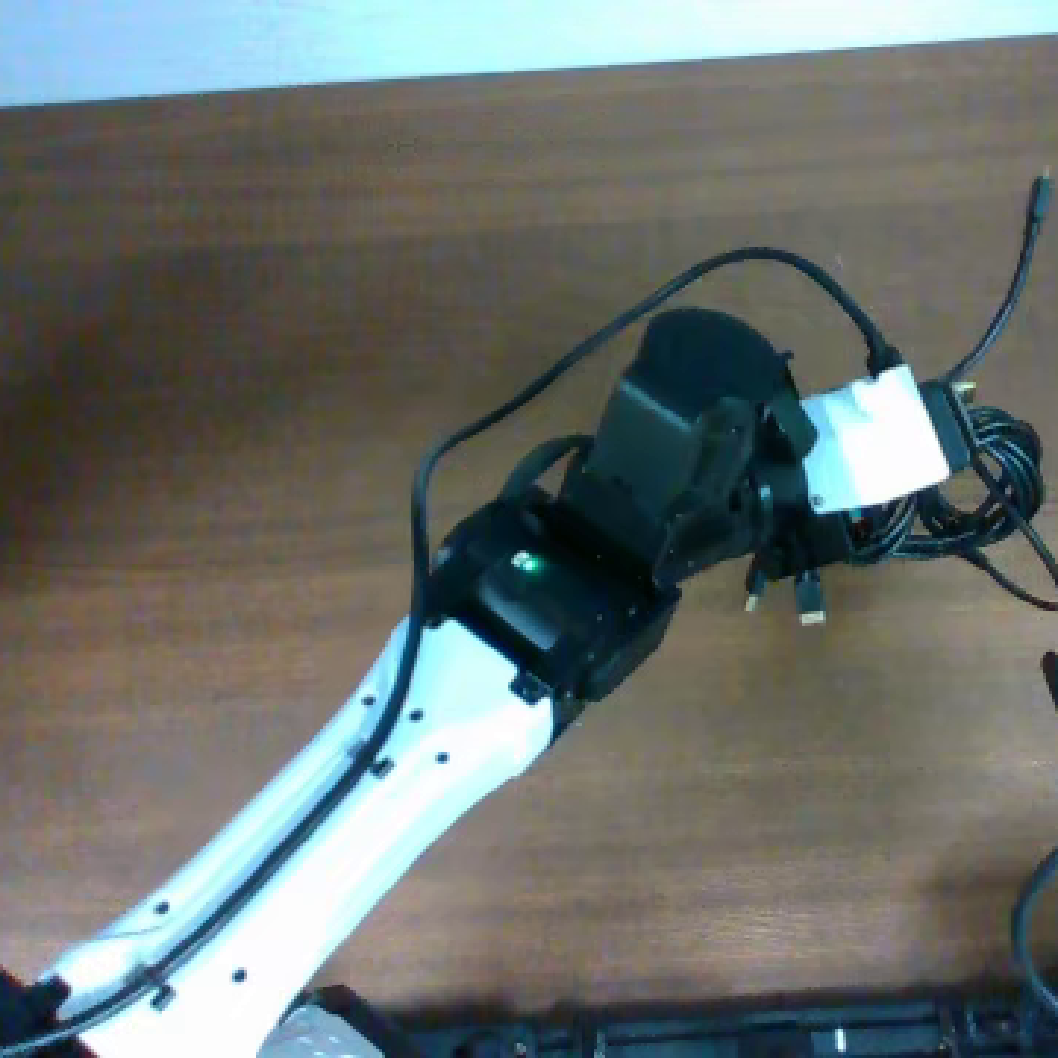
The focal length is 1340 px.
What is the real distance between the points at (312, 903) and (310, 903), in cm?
0.1
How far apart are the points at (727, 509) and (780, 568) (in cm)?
8.4
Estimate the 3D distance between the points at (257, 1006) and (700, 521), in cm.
25.1
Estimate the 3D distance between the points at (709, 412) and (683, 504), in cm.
5.3
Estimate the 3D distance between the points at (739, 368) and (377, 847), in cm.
21.6
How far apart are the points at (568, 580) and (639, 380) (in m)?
0.079
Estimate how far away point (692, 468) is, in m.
0.516
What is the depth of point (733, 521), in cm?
57.7
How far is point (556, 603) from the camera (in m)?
0.496
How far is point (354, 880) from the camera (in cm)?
44.1
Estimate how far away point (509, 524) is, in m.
0.514
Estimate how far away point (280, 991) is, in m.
0.434
